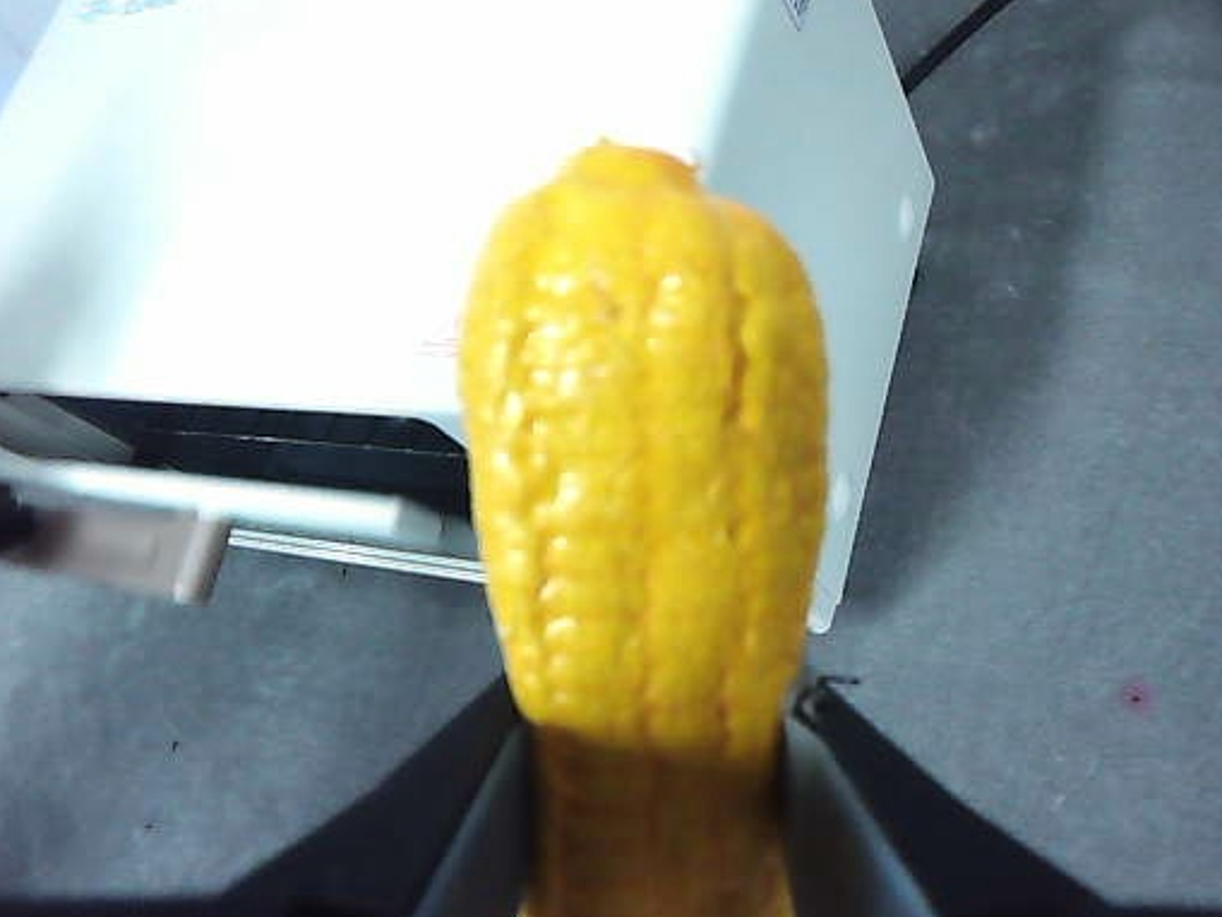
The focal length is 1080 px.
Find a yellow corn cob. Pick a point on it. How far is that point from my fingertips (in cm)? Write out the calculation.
Where the fingertips would meet: at (661, 697), depth ≈ 13.4 cm
Yellow corn cob: at (647, 466), depth ≈ 9.9 cm
Forward = object depth - fingertip depth = 9.9 - 13.4 = -3.5 cm
Right of the fingertips ≈ -0.1 cm
Down from the fingertips ≈ -2.8 cm
Total distance = √(forward² + right² + down²) = √((-3.5)² + (-0.1)² + (-2.8)²) = 4.5 cm
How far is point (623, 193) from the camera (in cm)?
10.0
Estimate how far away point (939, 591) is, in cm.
42.0
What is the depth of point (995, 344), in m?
0.45
